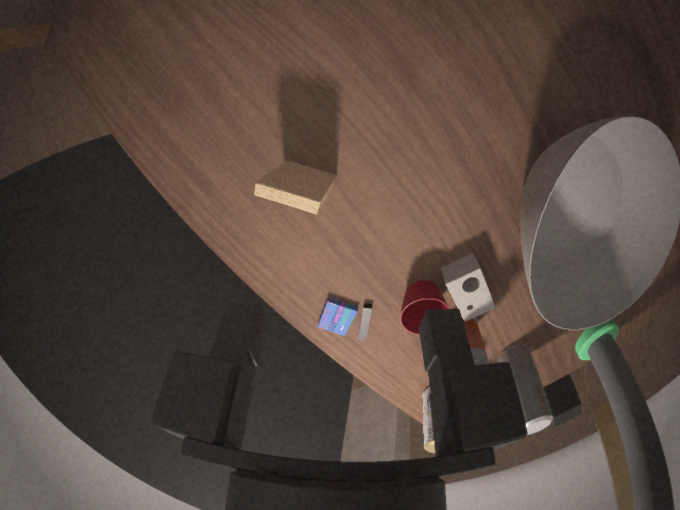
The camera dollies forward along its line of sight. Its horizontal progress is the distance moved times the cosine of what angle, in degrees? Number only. 57
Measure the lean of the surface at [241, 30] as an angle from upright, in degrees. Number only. 90
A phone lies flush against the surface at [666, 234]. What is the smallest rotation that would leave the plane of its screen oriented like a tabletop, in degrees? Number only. 78
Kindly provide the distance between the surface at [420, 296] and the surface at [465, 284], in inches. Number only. 2.3
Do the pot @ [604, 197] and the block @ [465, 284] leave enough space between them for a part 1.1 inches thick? yes
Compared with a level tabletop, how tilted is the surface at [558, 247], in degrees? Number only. 0
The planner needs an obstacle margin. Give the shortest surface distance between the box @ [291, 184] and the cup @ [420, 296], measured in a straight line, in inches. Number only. 5.4
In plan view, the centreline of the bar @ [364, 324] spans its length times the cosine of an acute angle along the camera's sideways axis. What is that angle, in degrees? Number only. 86
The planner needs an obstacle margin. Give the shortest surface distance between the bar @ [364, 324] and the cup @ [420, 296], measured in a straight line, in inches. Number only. 1.5
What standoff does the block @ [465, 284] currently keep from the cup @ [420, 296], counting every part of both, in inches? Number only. 0.3
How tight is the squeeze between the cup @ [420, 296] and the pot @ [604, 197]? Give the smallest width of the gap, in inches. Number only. 3.5
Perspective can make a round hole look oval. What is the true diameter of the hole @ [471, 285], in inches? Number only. 0.8
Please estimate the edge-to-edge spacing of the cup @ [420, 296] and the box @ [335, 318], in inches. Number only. 2.2
